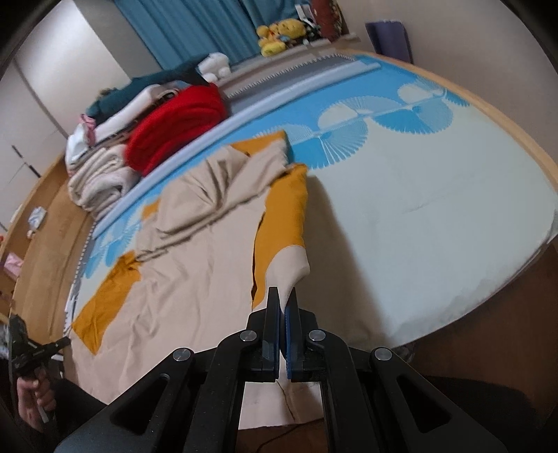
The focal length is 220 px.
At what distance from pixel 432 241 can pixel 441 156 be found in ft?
0.705

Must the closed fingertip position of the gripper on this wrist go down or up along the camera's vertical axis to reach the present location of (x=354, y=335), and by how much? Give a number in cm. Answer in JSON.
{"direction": "down", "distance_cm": 10.2}

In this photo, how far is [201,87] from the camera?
85.1 centimetres

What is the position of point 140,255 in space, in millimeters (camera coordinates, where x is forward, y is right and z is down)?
(500, -385, 57)

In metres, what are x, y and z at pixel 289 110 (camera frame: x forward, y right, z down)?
(0.660, 0.033, -0.431)

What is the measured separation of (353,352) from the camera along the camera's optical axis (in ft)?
0.230

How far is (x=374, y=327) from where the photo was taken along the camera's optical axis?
256 mm

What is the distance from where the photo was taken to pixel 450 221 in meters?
0.279

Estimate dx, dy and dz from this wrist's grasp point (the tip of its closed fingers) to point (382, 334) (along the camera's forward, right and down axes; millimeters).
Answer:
(116, 138, 99)

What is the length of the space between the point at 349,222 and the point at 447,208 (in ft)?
0.625

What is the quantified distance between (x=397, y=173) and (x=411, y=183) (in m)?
0.039

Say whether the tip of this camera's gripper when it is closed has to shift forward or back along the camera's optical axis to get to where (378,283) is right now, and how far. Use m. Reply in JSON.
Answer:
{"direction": "forward", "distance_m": 0.157}

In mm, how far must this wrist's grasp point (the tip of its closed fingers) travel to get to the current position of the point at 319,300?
197

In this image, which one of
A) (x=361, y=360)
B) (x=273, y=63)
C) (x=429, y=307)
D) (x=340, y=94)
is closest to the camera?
(x=361, y=360)

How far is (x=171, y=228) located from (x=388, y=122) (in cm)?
60.3

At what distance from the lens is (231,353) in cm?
6.8

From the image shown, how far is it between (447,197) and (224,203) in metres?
0.459

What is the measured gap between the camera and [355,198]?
0.383m

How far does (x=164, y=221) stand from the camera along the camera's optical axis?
48.9cm

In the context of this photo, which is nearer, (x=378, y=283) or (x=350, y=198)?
(x=378, y=283)

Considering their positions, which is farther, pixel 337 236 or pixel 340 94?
pixel 340 94

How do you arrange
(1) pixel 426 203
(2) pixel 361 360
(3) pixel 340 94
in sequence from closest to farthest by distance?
(2) pixel 361 360 < (1) pixel 426 203 < (3) pixel 340 94

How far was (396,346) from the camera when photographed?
9.06 inches

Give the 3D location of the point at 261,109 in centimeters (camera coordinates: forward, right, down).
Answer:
(72.6, -6.9, -48.0)

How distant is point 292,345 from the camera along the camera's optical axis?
3.03 inches

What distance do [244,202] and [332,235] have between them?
0.199 metres
